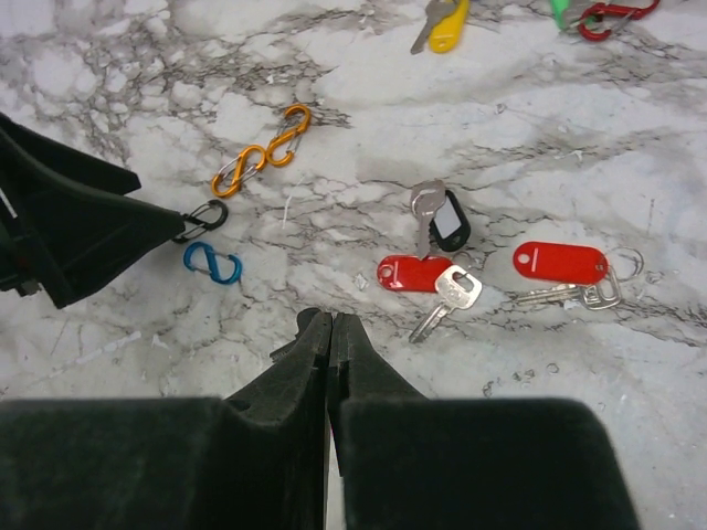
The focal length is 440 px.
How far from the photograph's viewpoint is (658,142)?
245 mm

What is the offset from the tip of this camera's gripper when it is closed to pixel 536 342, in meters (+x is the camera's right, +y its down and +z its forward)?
(0.106, 0.023, 0.087)

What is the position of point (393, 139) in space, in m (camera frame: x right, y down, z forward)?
(0.026, -0.088, 0.300)

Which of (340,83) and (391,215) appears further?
(340,83)

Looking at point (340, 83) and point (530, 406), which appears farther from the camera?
point (340, 83)

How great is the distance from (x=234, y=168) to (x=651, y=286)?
0.287 m

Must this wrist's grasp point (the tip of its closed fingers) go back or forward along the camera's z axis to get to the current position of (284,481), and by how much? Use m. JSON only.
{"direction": "back", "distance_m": 0.094}

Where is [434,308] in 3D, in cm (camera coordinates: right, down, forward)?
(4.7, 2.4, 25.6)

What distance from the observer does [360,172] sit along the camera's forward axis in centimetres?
30.1

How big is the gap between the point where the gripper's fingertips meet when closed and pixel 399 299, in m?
0.123

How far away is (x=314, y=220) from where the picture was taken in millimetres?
302

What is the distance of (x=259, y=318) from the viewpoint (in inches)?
11.58

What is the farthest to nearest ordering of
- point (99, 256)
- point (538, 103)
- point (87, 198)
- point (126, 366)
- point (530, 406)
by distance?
point (126, 366) → point (538, 103) → point (99, 256) → point (87, 198) → point (530, 406)

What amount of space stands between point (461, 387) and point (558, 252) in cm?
9.3

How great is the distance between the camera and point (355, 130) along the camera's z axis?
312 mm

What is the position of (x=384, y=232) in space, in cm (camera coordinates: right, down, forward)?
(1.9, -2.2, 28.3)

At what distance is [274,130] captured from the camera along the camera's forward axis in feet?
1.101

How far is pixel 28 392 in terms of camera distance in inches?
13.40

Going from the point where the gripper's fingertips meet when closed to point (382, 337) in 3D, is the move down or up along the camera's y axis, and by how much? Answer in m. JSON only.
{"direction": "down", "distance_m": 0.024}

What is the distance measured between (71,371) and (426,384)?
27.4 centimetres

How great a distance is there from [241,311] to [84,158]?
14.4 cm

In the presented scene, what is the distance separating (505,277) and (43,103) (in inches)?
18.96

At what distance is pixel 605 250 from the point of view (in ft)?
0.783

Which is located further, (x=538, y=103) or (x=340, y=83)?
(x=340, y=83)

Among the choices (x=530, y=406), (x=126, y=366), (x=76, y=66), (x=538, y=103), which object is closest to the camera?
(x=530, y=406)

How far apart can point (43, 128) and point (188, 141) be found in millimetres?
188

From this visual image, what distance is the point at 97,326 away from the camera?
337mm
